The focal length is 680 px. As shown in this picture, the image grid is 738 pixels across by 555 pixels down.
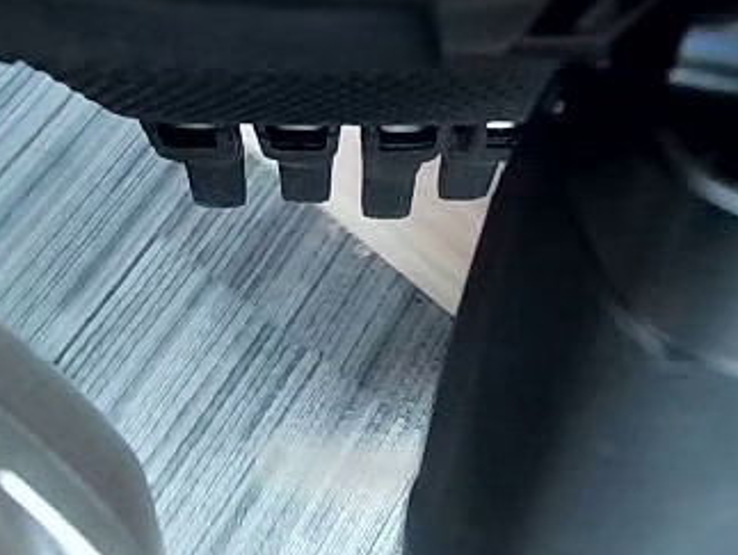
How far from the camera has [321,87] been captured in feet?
0.24

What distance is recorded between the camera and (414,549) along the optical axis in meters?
0.07

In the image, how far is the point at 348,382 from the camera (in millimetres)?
647

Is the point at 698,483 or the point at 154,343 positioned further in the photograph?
the point at 154,343

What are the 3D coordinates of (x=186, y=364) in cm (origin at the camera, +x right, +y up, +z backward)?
(-15.8, -7.5, -58.5)

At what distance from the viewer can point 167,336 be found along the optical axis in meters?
0.58

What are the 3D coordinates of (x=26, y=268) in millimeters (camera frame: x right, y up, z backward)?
(-277, 8, -545)

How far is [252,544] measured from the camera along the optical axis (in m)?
0.58

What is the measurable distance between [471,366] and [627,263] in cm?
1.6

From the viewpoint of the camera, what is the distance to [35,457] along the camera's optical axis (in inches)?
4.66

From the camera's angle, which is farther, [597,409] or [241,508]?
[241,508]

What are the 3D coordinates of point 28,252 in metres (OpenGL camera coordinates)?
(-0.276, 0.021, -0.549)

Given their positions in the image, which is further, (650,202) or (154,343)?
(154,343)

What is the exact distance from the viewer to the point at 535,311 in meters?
0.05

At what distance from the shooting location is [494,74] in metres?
0.06

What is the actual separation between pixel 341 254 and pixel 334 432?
0.17 metres

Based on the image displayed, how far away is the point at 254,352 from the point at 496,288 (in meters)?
0.57

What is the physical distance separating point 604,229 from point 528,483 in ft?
0.06

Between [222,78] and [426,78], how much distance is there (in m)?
0.02

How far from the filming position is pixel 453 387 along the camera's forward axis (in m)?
0.06
